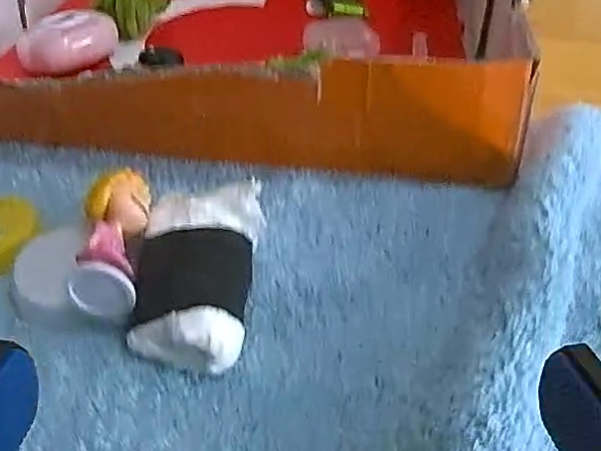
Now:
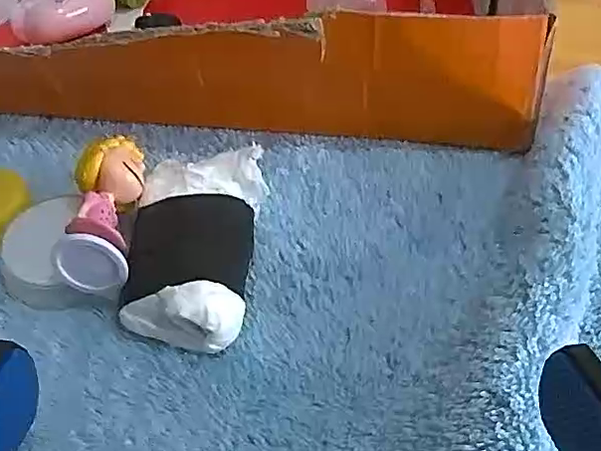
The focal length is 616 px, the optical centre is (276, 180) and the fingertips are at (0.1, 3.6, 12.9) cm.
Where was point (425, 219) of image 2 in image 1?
[413, 252]
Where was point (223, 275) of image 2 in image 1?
[224, 301]
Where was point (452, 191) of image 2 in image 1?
[438, 226]
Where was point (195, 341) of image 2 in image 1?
[197, 364]
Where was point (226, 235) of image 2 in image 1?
[226, 264]
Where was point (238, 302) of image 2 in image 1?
[238, 327]
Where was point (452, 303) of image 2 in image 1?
[436, 330]
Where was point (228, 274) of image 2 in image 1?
[229, 300]
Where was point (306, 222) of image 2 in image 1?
[301, 253]
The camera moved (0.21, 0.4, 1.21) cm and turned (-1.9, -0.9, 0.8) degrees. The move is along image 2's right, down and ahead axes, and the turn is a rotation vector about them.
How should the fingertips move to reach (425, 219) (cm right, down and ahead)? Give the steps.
Same point in image 1: (413, 252)
Lens distortion: small
With the camera's turn undone = (413, 252) rotated by (1.9, 0.9, -0.8) degrees = (424, 230)
Parallax in y = 230 − 219 = 11 px
Pixels from centre = 230 − 180 = 50 px
Depth = (focal length × move down − pixels from centre × move ahead) / parallax = (616 × 0.4 − 50 × 1.21) / 11 = (246.4 − 60.5) / 11 = 185.9 / 11 = 16.9 cm
Right of the camera = (x − centre x) × depth / focal length = (425 − 276) × 16.9 / 616 = 4.1 cm
Down from the camera = (y − centre y) × depth / focal length = (219 − 180) × 16.9 / 616 = 1.1 cm
Offset = (right, down, depth) − fingertips = (4.1, 1.1, 16.9) − (0.1, 3.6, 12.9) = (4.0, -2.5, 4.0) cm
Between the fingers? no
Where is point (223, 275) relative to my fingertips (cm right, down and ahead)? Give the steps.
Same point in image 1: (224, 301)
Lens distortion: small
With the camera's turn undone = (224, 301) rotated by (1.9, 0.9, -0.8) degrees = (236, 280)
Parallax in x = 236 − 223 = 13 px
Pixels from centre = 236 − 276 = -40 px
Depth = (focal length × move right − pixels from centre × move ahead) / parallax = (616 × 0.21 − (-40) × 1.21) / 13 = (129.36 − (-48.4)) / 13 = 177.76 / 13 = 13.7 cm
Right of the camera = (x − centre x) × depth / focal length = (223 − 276) × 13.7 / 616 = -1.2 cm
Down from the camera = (y − centre y) × depth / focal length = (275 − 180) × 13.7 / 616 = 2.1 cm
Offset = (right, down, depth) − fingertips = (-1.2, 2.1, 13.7) − (0.1, 3.6, 12.9) = (-1.3, -1.5, 0.8) cm
Between the fingers? maybe
